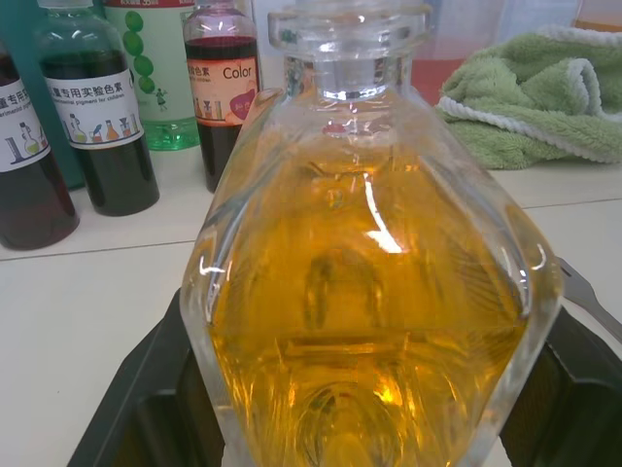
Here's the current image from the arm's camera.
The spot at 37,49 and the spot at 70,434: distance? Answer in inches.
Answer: 6.8 inches.
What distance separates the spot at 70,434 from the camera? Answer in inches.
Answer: 4.5 inches.
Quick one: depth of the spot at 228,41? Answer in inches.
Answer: 7.9 inches.
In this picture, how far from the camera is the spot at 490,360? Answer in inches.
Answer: 2.5 inches.
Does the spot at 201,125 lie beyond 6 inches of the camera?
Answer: Yes.
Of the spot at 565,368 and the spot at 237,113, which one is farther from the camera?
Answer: The spot at 237,113.
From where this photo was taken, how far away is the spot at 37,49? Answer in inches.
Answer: 7.1 inches.
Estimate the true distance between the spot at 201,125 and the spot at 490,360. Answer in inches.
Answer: 7.8 inches.
